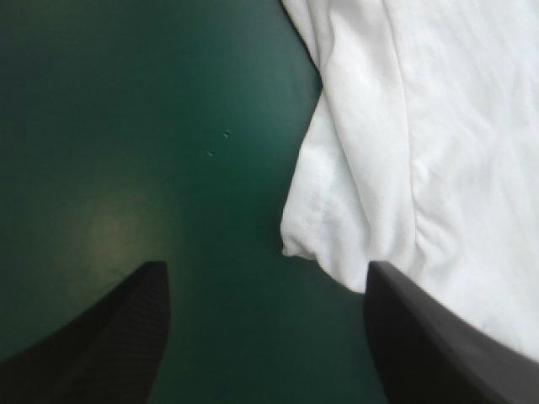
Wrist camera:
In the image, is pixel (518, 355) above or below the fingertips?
below
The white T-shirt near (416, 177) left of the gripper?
no
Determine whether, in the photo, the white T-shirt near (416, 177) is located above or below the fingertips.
above
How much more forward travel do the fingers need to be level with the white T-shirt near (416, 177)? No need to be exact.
0.09 m
